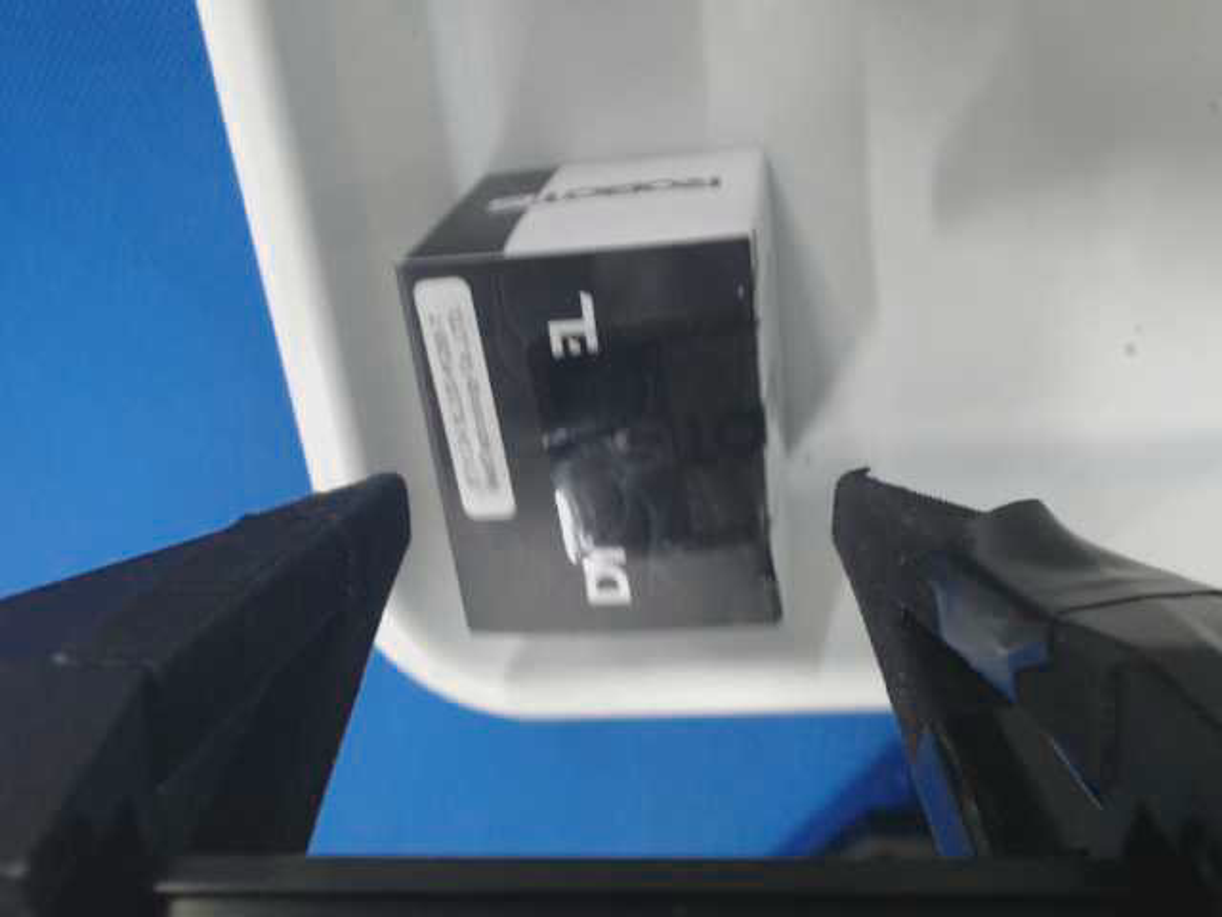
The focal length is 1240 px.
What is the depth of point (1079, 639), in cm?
9.7
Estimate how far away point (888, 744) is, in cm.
24.8
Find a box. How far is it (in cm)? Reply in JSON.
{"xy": [602, 392], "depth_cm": 16.3}
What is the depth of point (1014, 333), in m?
0.208
